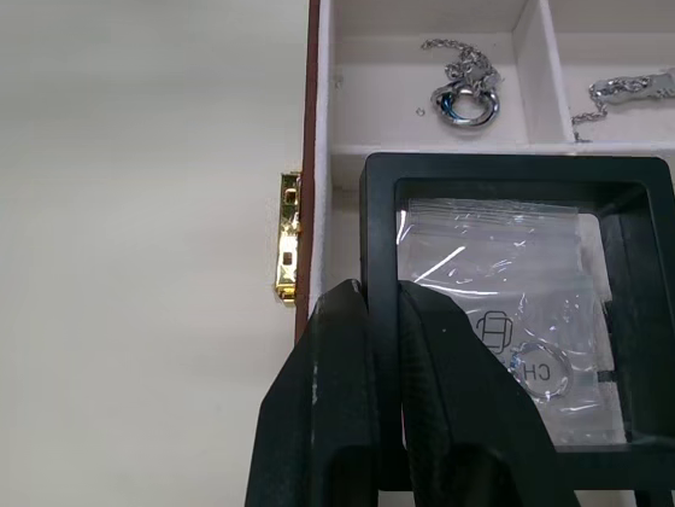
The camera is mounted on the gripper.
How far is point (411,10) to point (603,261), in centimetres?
12.4 centimetres
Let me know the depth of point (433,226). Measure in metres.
0.109 metres
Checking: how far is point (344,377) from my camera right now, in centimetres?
6.6 centimetres
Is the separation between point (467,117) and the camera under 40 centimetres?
Yes
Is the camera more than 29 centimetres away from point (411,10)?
No
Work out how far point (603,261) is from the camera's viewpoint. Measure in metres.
0.112 metres
